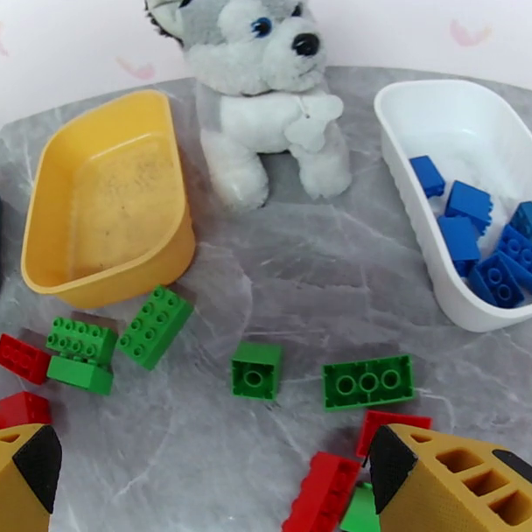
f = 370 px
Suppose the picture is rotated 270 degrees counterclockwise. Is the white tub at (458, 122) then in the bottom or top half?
Bottom.
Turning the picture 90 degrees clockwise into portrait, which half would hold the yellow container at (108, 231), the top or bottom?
Top.
